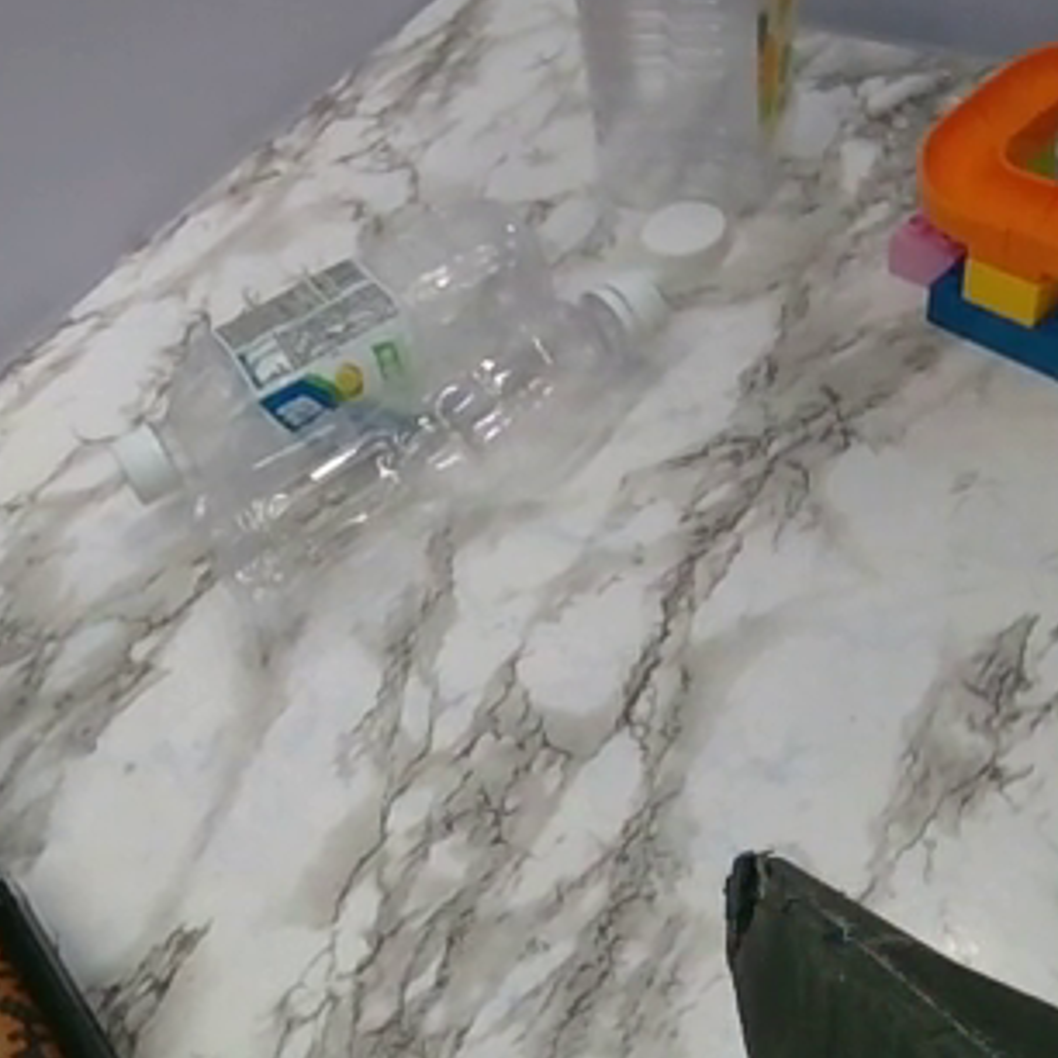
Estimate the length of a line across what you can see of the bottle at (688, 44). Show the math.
Real size ≈ 8.7 cm
Opposite edges: (586, 44), (790, 44)
Size in pixels = 790 - 586 = 204 px
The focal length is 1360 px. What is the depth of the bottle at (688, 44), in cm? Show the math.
Depth = focal length × real size / size in pixels = 1360 × 8.7 / 204 = 58.0 cm
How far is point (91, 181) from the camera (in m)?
0.70
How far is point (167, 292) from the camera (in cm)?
70.2
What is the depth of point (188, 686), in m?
0.54
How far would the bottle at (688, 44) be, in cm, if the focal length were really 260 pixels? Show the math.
Depth = focal length × real size / size in pixels = 260 × 8.7 / 204 = 11.1 cm
